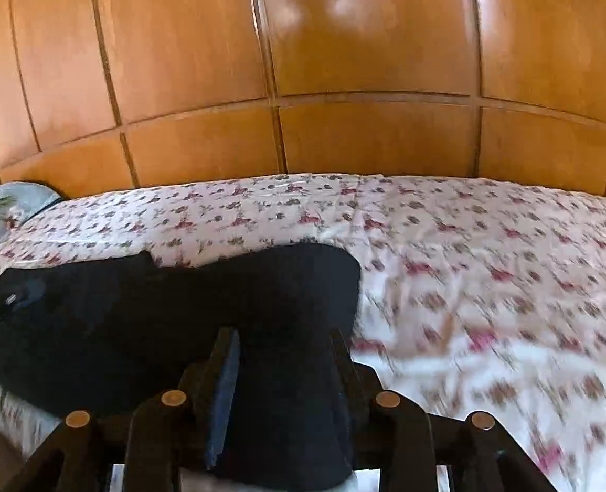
- the tall wooden wardrobe at (333, 44) z-depth: 50.1 cm
- the bed at (517, 285) depth (from camera): 29.8 cm
- distance camera to the spot at pixel (136, 11): 49.2 cm
- nearest pick (the spot at pixel (124, 177), the spot at pixel (443, 316)): the spot at pixel (443, 316)
- point-to-point distance the bed at (517, 285)–the tall wooden wardrobe at (333, 44): 48.7 cm
- closest between the spot at pixel (97, 64) and the spot at pixel (521, 309): the spot at pixel (521, 309)
